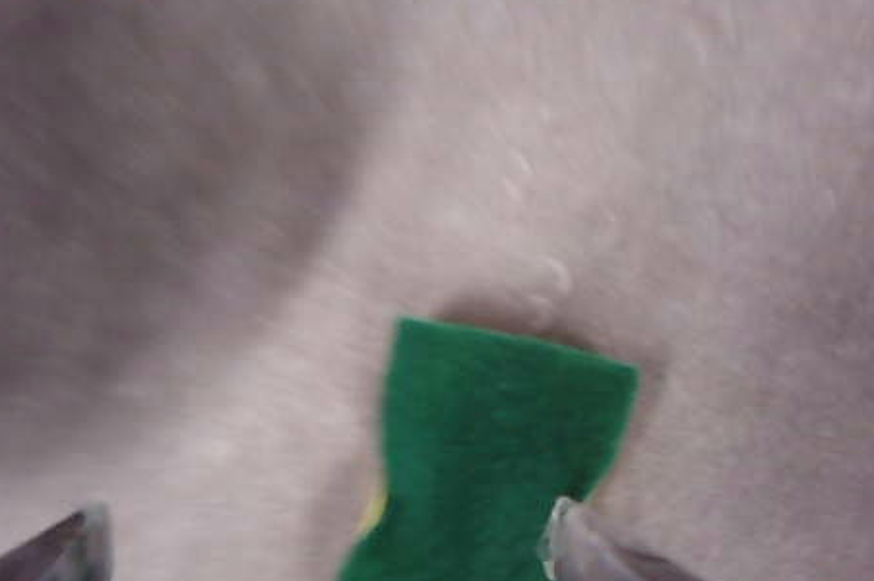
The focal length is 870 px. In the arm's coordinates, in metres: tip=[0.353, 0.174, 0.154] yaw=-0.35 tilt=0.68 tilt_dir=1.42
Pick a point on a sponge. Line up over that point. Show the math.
Sponge: at (479, 519)
Where the gripper would land: (390, 568)
Gap right in the picture ≈ 0.024 m
Gap up in the picture ≈ 0.014 m
Picture right, in the arm's axes = (cos(yaw), sin(yaw)) = (cos(-0.35), sin(-0.35)) = (0.939, -0.343)
Picture up, in the arm's axes = (-sin(yaw), cos(yaw)) = (0.343, 0.939)
Move = gap right × picture right + gap up × picture up = 0.024 × (0.939, -0.343) + 0.014 × (0.343, 0.939) = (0.027, 0.005) m
Goal = tip + move = (0.353, 0.174) + (0.027, 0.005) = (0.380, 0.179) m
Length of the move = √(0.027² + 0.005²) = 0.027 m
Lined up to begin with (within 0.02 m)? 0.027 ≥ 0.02, so no
